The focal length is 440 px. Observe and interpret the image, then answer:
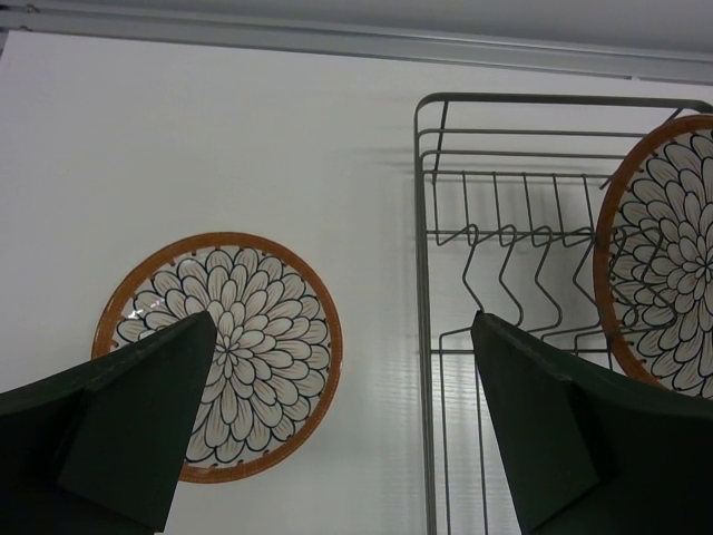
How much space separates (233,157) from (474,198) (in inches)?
9.74

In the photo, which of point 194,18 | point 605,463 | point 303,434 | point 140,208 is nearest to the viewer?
point 605,463

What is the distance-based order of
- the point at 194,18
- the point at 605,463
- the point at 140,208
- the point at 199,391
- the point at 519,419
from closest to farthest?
1. the point at 605,463
2. the point at 519,419
3. the point at 199,391
4. the point at 140,208
5. the point at 194,18

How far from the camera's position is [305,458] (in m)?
0.37

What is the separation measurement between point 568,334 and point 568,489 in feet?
1.18

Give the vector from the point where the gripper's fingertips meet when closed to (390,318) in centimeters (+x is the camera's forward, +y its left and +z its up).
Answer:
(25.4, -3.4, -2.8)

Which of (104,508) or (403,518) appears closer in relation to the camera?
(104,508)

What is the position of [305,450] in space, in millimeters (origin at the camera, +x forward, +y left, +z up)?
(369, 47, -155)

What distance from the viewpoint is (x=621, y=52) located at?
0.51 m

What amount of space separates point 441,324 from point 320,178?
18.7 centimetres

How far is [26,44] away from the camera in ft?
1.55

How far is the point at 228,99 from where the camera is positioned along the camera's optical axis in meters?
0.46

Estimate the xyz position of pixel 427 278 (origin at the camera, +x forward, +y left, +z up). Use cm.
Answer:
(41.0, -6.2, -0.9)

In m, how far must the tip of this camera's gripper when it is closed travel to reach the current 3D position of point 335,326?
0.23

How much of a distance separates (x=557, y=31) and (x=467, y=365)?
41.2cm

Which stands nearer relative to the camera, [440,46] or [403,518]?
[403,518]

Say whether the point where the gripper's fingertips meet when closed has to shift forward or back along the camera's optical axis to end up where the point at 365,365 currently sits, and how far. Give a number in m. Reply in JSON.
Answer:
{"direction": "forward", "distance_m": 0.242}

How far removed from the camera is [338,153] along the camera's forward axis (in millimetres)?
448

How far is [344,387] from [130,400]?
303 millimetres

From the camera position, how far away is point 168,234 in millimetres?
418

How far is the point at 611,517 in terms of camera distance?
0.07 metres

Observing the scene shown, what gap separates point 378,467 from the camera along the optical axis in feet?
1.21

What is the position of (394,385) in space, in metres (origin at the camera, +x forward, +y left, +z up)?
(0.387, -0.030, -0.104)

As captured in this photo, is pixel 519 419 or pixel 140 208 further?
pixel 140 208

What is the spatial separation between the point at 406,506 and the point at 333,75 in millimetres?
430

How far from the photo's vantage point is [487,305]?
16.14 inches

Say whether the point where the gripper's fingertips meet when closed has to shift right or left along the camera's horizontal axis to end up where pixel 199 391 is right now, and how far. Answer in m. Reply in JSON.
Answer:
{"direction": "left", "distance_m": 0.043}
